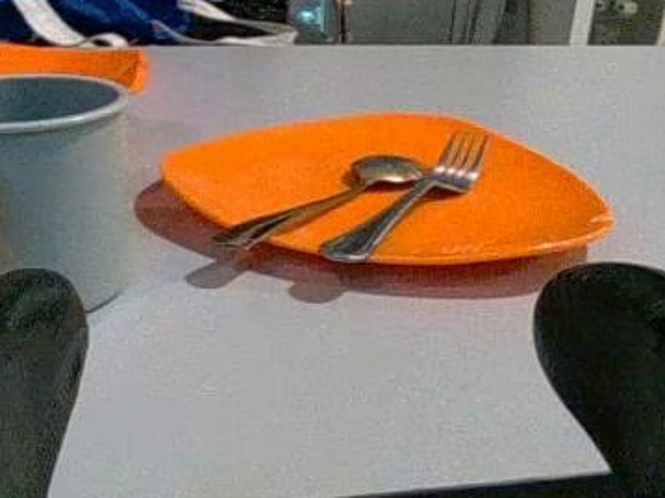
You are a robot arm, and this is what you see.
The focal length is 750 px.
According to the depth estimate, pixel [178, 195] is 37.0cm from the camera.
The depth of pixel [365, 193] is 41.4cm.
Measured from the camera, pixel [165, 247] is 35.0cm away.
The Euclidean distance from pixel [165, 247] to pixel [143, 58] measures 17.1cm.
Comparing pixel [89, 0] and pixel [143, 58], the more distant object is pixel [89, 0].
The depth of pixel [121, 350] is 26.9cm.
